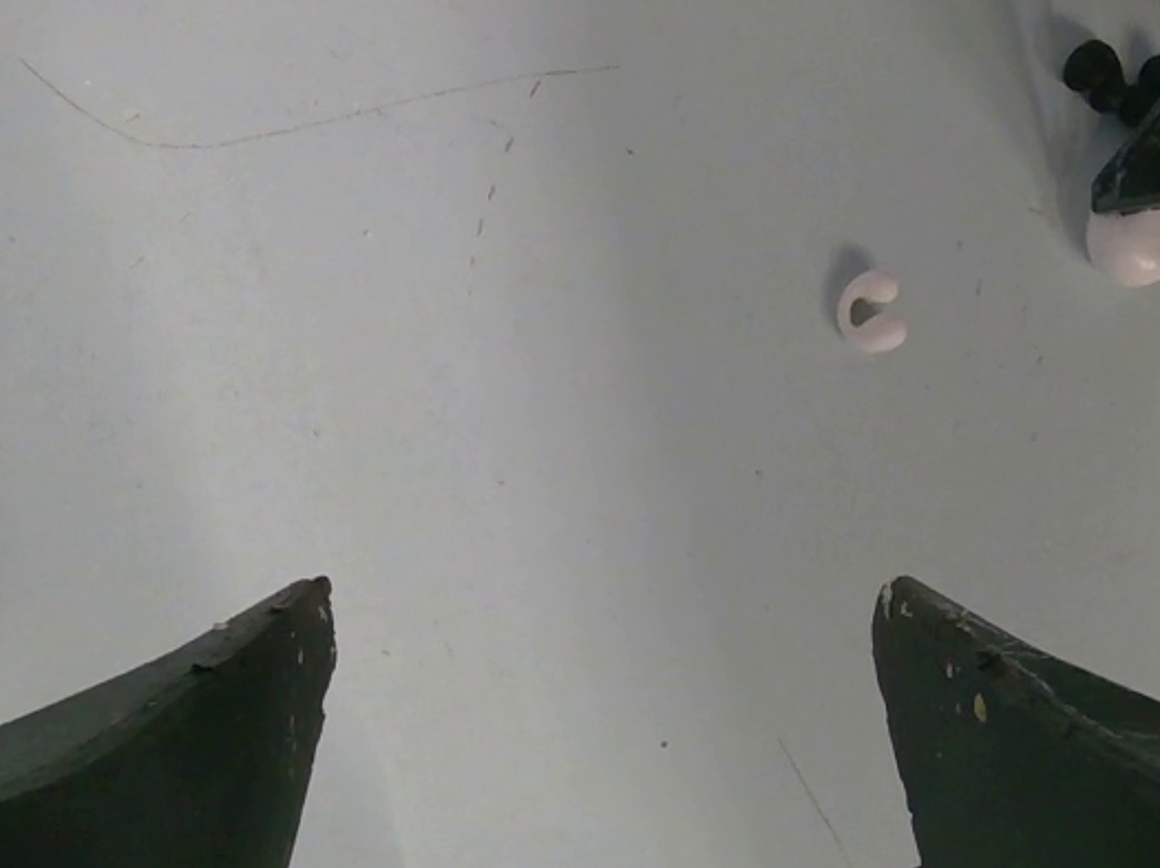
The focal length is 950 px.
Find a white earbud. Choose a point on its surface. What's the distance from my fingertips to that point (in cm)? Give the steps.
Where the fingertips would meet: at (599, 600), depth ≈ 14.9 cm
White earbud: at (873, 334), depth ≈ 33.6 cm
Ahead = object depth - fingertip depth = 33.6 - 14.9 = 18.7 cm
Right of the fingertips ≈ 9.5 cm
Down from the fingertips ≈ -7.0 cm
Straight-line distance = √(ahead² + right² + down²) = √(18.7² + 9.5² + (-7.0)²) = 22.1 cm
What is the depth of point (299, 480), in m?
0.28
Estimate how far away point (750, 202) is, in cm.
31.9
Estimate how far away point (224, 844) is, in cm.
10.9
